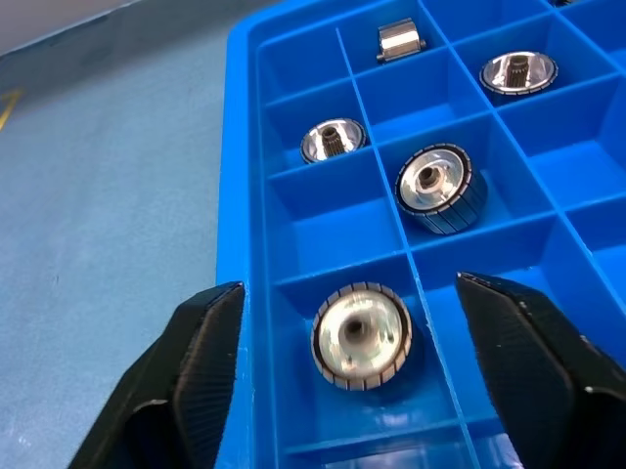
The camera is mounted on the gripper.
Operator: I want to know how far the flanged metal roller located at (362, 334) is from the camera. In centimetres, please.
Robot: 13.7 centimetres
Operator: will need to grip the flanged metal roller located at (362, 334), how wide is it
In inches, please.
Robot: 1.4 inches
